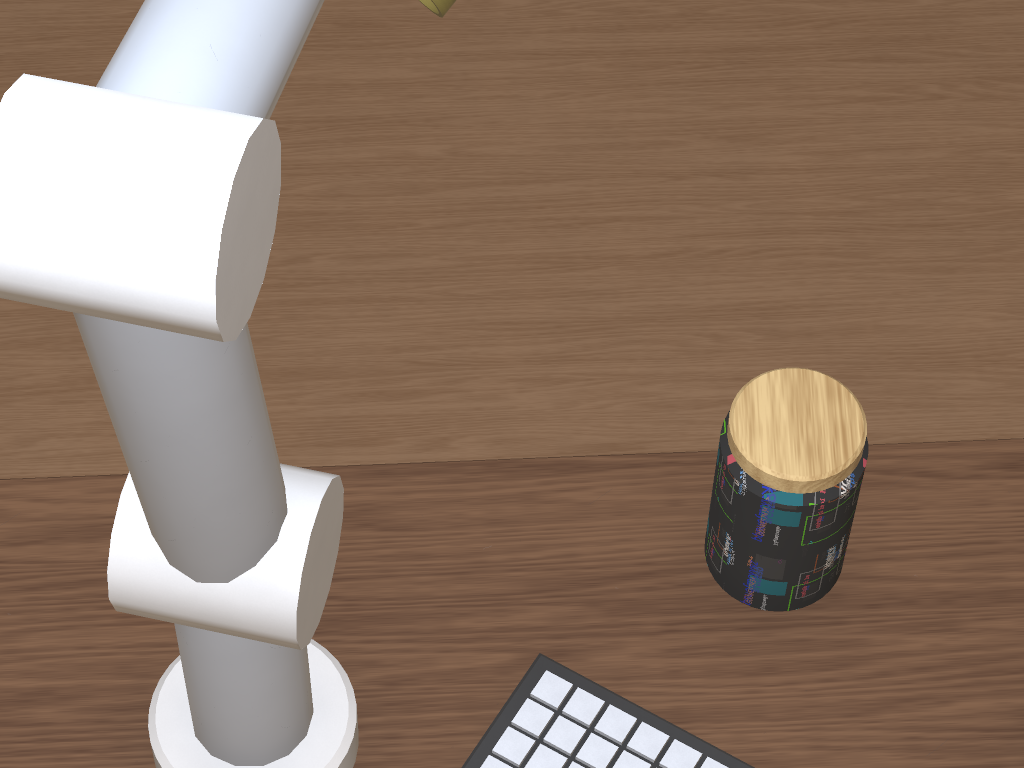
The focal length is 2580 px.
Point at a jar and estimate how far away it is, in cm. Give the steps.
Pixel: (785, 489)
Opposite edges: (715, 473), (856, 505)
Apparent size = sqrt((856 - 715)**2 + (505 - 473)**2) = 145 px
True size ~ 7.4 cm
Depth = focal length * true size / apparent size = 2580 * 7.4 / 145 = 131.7 cm
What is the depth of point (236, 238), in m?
0.880
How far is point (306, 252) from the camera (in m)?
2.552
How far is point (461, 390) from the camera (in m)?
2.459
